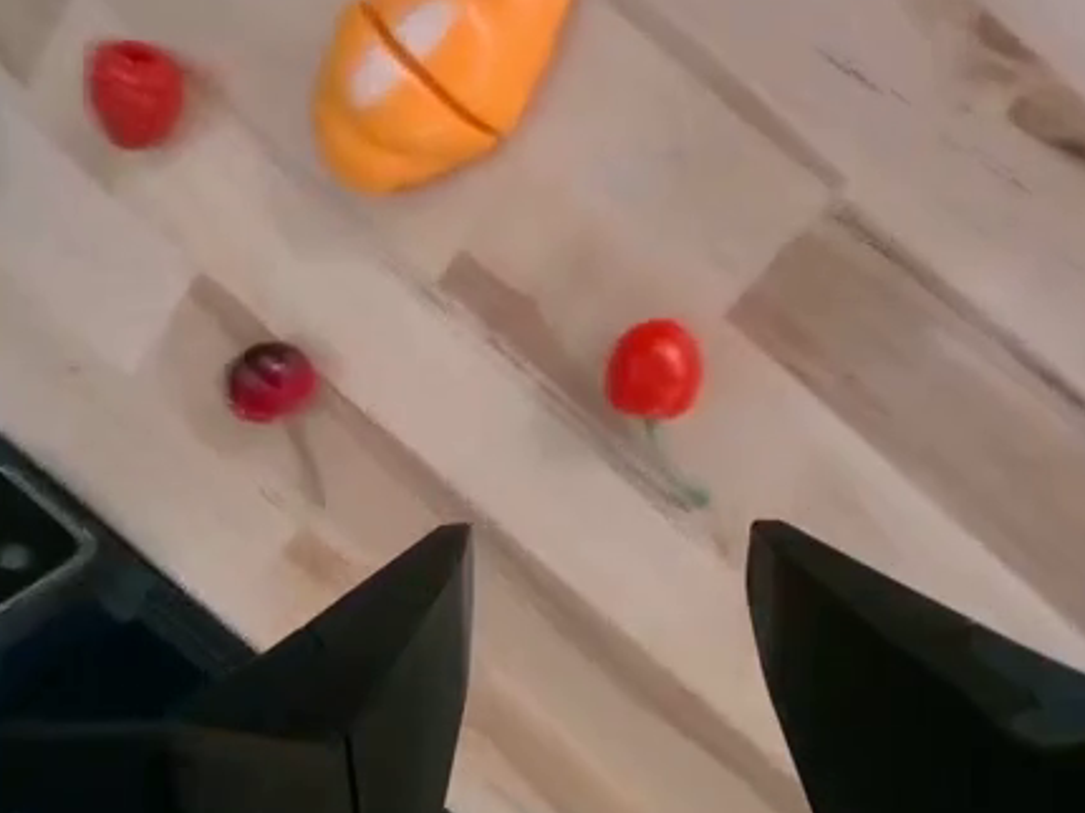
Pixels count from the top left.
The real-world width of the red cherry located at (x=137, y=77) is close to 2.3 cm.
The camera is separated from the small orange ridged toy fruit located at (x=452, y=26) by 17.2 cm.
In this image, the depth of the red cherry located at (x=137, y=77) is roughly 20.5 cm.
